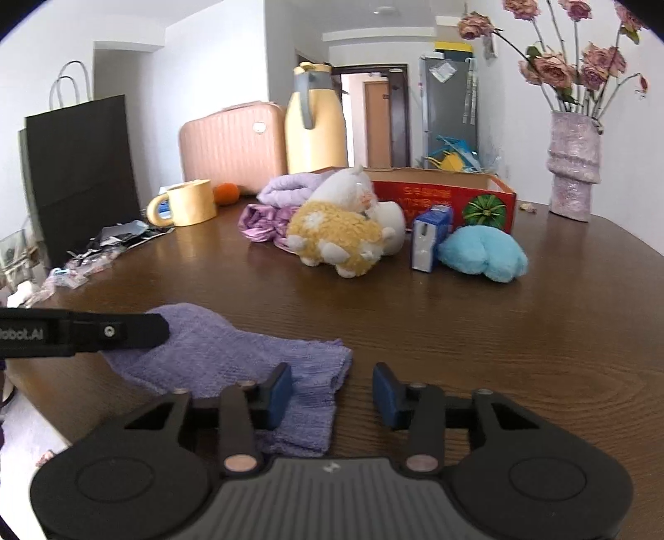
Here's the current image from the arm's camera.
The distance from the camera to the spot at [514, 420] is 0.08m.
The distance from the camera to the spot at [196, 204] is 0.54m.
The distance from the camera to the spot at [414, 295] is 0.26m.
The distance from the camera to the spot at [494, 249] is 0.26m.
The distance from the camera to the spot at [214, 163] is 0.70m.
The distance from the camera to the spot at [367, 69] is 3.83m.
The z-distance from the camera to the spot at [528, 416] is 0.08m.
